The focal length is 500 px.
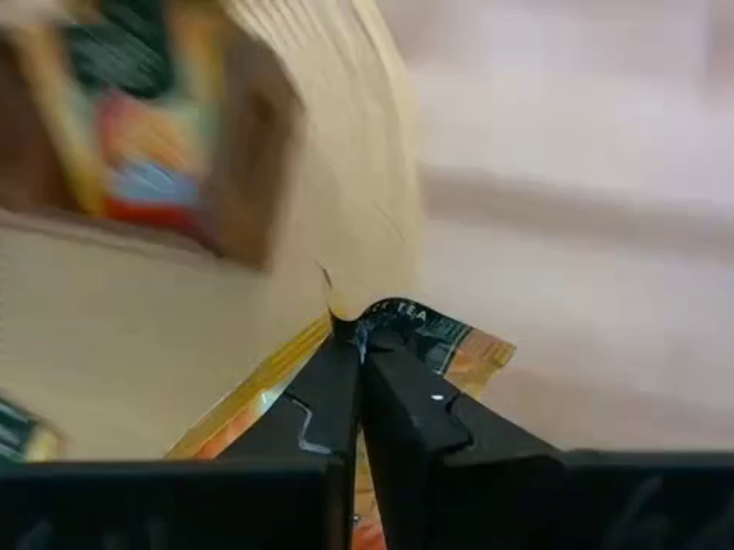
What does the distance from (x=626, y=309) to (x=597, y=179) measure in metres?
0.051

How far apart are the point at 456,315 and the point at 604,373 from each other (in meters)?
0.057

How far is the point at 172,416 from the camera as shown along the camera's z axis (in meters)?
0.205

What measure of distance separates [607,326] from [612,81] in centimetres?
9.6

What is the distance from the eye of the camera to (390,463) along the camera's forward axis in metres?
0.079

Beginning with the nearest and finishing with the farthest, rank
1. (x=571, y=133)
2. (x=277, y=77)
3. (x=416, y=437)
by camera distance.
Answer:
(x=416, y=437), (x=277, y=77), (x=571, y=133)

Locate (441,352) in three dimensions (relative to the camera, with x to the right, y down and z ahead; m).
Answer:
(0.016, 0.017, 0.112)

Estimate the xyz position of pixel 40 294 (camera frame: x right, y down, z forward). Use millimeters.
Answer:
(-152, 9, 217)

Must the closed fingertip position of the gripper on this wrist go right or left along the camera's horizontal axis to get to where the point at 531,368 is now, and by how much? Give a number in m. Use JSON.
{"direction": "right", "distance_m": 0.062}

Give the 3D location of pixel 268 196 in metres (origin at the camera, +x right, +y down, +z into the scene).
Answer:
(-0.040, -0.032, 0.200)

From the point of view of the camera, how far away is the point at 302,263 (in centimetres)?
20.6

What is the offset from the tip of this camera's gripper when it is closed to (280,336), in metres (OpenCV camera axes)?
(-0.036, 0.008, 0.094)

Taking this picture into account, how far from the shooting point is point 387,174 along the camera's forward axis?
0.207 metres

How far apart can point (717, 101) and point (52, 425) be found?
30.3cm

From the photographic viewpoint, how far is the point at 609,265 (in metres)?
0.197

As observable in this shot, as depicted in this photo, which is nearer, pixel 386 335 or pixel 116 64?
pixel 386 335

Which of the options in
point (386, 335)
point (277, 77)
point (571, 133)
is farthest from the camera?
point (571, 133)

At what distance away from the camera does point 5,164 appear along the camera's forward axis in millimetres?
217

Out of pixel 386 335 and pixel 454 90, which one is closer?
pixel 386 335

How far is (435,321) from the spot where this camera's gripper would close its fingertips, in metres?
0.017

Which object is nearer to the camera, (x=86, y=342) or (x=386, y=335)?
(x=386, y=335)

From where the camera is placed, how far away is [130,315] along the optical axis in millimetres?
211

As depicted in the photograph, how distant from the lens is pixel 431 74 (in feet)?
0.695

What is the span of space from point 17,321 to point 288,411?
212mm

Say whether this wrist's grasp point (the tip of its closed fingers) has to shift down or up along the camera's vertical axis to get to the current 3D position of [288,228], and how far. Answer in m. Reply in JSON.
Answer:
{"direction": "up", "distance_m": 0.037}

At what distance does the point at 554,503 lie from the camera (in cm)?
3.8
